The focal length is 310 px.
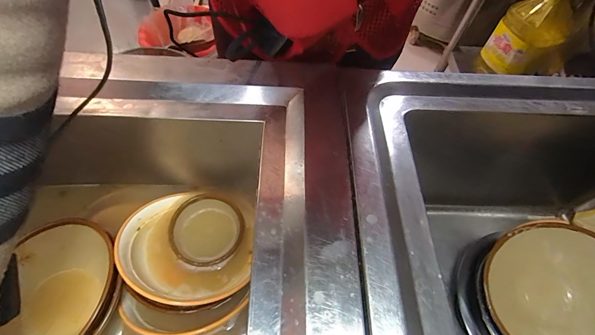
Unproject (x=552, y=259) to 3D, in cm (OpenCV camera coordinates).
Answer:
(42.4, 15.4, 52.0)

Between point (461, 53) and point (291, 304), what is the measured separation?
1589 millimetres

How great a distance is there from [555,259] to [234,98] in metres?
0.574

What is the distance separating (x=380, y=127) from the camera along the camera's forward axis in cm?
39.3

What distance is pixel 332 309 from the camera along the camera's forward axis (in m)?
0.276

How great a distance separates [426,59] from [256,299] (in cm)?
170.5

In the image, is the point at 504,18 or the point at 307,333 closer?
the point at 307,333

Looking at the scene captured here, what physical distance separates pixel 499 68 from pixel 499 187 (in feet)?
3.109

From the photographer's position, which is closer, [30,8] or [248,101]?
[30,8]

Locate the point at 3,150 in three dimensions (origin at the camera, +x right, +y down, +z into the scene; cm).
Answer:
(-20.8, -1.2, 22.1)

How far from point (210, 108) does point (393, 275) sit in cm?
29.2

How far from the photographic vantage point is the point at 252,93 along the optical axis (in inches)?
16.37

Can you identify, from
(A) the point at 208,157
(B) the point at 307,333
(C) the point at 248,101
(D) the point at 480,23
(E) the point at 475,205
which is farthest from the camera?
(D) the point at 480,23

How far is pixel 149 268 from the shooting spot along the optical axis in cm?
48.5

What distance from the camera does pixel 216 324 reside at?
1.369ft

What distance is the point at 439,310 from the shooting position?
0.913 feet

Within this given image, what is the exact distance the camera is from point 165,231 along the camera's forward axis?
52.0cm

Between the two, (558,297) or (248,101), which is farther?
(558,297)

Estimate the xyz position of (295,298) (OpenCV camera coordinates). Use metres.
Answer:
(-0.001, 0.119, 0.284)

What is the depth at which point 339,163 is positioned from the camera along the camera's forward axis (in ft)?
1.184

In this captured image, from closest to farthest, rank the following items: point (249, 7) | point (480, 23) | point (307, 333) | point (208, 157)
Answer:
point (307, 333) < point (249, 7) < point (208, 157) < point (480, 23)

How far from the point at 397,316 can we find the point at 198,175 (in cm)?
42.1

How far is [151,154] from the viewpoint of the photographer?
21.91 inches
